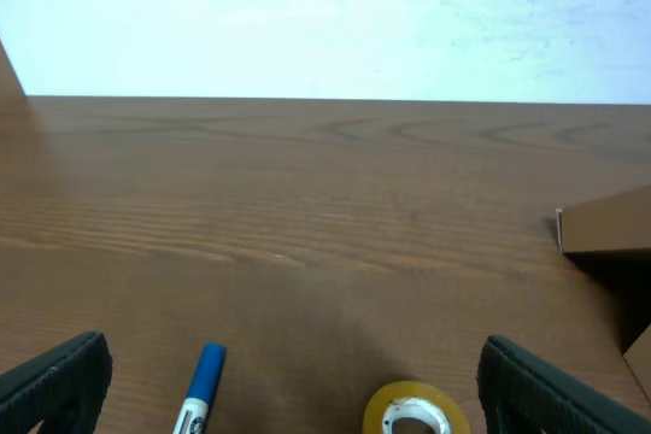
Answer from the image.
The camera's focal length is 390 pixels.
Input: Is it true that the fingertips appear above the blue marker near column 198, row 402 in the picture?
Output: yes
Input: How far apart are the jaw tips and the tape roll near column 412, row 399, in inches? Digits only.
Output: 6.2
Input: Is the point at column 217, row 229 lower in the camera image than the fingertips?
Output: no
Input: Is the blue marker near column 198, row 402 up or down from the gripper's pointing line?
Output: down
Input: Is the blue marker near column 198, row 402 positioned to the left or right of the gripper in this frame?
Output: left
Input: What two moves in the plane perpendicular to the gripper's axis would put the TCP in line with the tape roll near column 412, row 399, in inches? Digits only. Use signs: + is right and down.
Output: 2.8, 4.6
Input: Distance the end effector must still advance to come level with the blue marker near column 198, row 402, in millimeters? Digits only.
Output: 85
